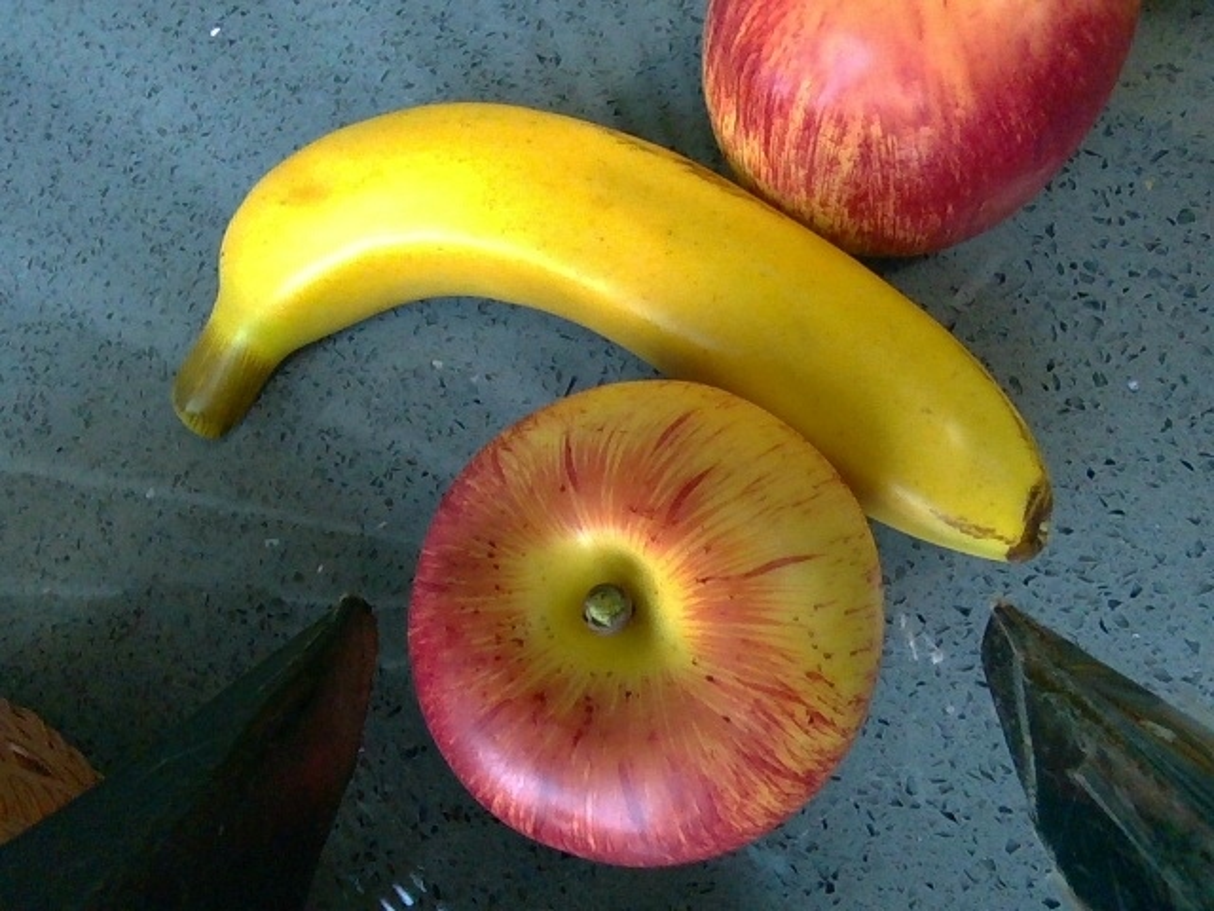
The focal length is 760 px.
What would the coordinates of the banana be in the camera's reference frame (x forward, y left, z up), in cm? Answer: (14.2, 0.7, 4.7)
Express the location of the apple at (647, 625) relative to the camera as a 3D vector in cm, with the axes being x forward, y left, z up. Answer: (10.1, -0.6, -2.1)
